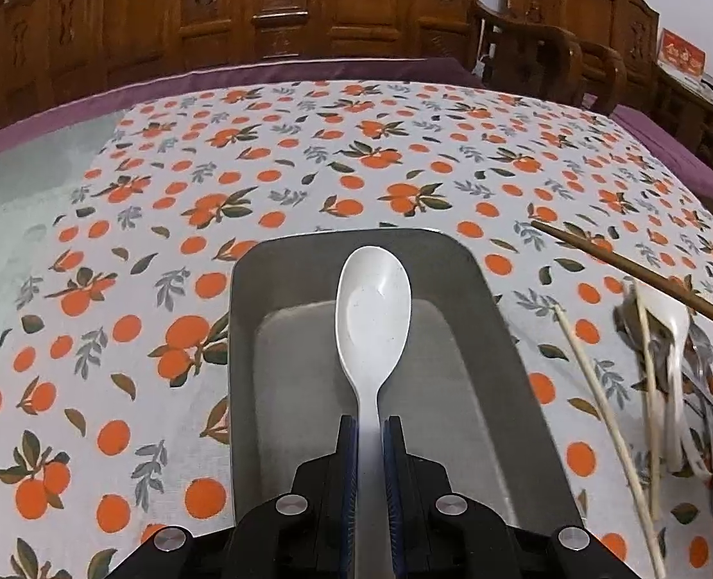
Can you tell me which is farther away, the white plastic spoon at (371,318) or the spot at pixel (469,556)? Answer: It's the white plastic spoon at (371,318).
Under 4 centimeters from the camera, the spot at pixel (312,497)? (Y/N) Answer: N.
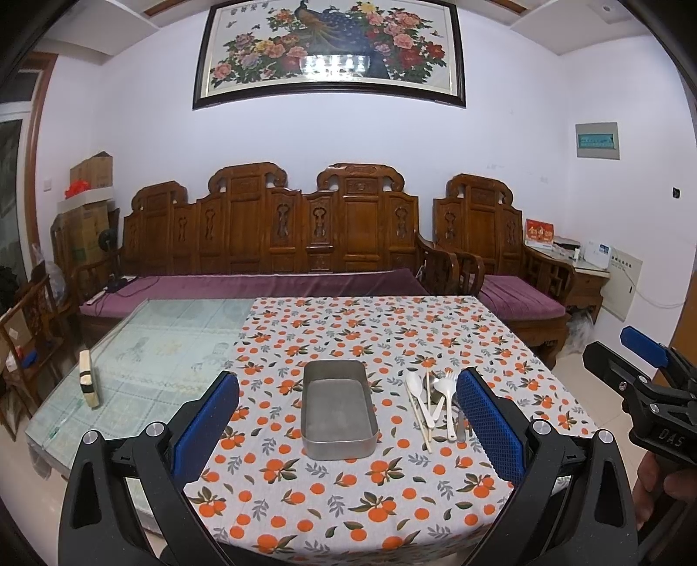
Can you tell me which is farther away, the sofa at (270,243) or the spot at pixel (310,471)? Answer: It's the sofa at (270,243).
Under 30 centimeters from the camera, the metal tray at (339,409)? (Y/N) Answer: N.
